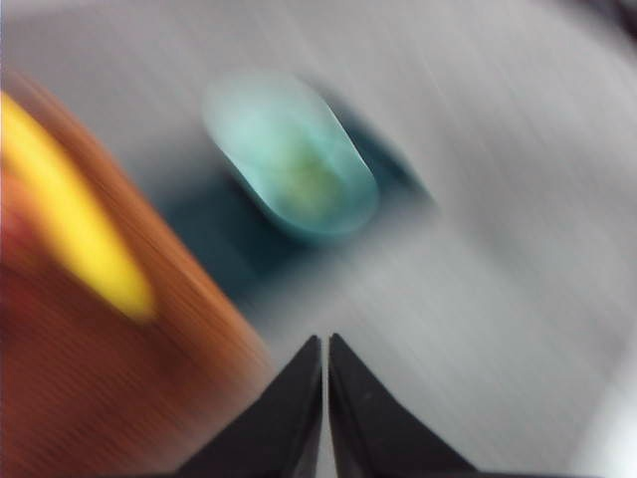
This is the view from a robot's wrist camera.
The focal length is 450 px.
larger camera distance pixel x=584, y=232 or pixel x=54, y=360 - pixel x=584, y=232
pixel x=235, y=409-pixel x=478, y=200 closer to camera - pixel x=235, y=409
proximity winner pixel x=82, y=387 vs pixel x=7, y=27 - pixel x=82, y=387
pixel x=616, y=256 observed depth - 50.5 centimetres
